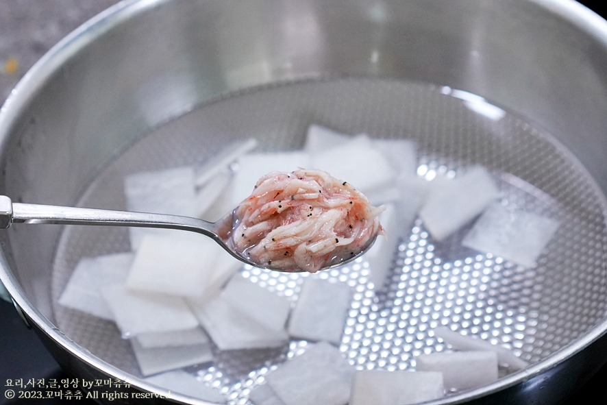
- To grasp the pile of tiny shrimp seen at (305, 221), what opening width is needed, in metres? Just the number.
= 0.052
- Could you estimate how far the pile of tiny shrimp seen at (305, 221) is from the camera, in metres? Just the number.
= 0.365
